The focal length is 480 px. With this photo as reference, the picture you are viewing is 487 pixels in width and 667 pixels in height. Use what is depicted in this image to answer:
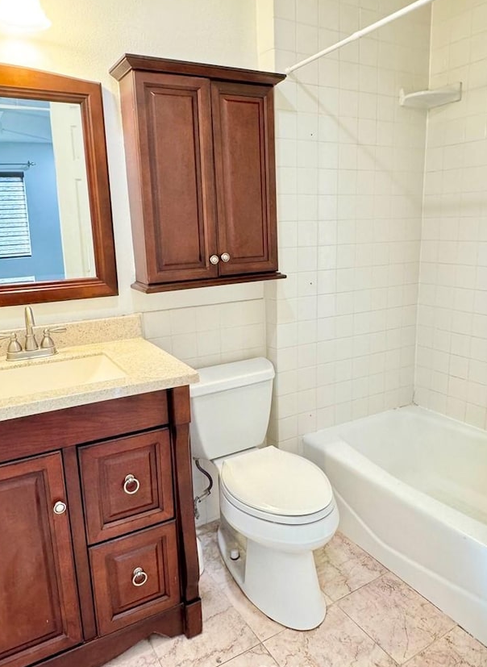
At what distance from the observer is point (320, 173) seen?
2049mm

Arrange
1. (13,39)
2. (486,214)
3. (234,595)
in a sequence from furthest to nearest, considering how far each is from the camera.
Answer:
(486,214), (234,595), (13,39)

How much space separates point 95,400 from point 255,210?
0.93 metres

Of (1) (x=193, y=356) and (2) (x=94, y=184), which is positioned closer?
(2) (x=94, y=184)

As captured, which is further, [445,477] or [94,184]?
[445,477]

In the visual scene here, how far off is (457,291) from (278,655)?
1.70 m

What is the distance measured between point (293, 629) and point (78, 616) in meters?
0.70

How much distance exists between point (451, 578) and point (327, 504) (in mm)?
525

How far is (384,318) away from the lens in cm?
239

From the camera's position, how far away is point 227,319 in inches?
81.5

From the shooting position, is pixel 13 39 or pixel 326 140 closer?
pixel 13 39

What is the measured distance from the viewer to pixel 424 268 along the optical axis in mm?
2438

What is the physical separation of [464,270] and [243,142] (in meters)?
1.23

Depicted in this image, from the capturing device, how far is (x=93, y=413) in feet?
4.31

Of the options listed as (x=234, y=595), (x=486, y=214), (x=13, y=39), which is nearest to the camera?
(x=13, y=39)

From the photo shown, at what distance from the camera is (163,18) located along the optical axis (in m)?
1.72

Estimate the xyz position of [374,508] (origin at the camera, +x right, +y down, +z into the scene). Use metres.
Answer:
(0.52, 0.70, 1.92)

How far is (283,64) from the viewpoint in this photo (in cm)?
187

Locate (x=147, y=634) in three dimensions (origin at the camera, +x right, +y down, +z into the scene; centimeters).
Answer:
(-31, 95, 154)

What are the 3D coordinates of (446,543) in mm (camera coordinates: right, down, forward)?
(695, 717, 1651)

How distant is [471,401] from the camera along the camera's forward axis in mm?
2299

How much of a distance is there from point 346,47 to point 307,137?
43cm

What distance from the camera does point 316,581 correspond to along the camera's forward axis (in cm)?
167
